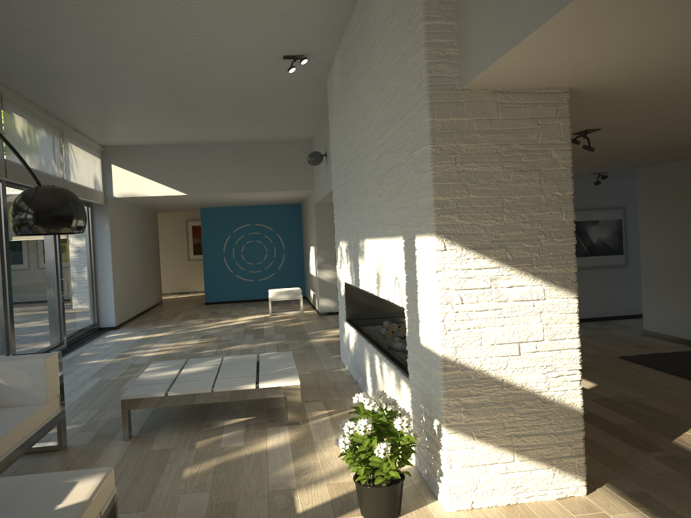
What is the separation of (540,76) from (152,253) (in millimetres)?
12242

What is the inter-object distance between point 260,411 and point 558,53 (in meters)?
3.39

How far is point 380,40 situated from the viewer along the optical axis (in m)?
3.66

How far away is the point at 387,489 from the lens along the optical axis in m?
2.69

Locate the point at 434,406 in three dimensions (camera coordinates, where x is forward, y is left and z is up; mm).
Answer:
(2887, -431, -749)

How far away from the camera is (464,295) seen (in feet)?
9.10

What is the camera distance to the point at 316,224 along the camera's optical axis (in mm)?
10407

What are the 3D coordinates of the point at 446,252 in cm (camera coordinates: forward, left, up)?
(276, -47, -1)

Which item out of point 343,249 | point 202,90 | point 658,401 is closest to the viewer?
point 658,401

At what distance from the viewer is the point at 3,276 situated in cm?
605

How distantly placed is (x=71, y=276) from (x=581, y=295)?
7.29m

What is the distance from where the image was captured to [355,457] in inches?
107

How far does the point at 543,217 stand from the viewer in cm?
283

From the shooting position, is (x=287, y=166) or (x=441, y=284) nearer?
(x=441, y=284)

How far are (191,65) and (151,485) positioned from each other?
3979mm

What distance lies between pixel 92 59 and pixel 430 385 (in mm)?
4425

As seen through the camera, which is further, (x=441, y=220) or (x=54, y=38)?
(x=54, y=38)

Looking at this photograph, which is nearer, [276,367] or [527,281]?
[527,281]

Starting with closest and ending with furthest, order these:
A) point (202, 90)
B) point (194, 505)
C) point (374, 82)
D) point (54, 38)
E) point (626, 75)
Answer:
1. point (626, 75)
2. point (194, 505)
3. point (374, 82)
4. point (54, 38)
5. point (202, 90)

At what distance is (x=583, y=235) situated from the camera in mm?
8194

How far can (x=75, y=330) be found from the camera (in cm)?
882

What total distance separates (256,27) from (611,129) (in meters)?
2.83

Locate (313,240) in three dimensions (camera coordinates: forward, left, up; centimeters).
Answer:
(1104, 59, 20)
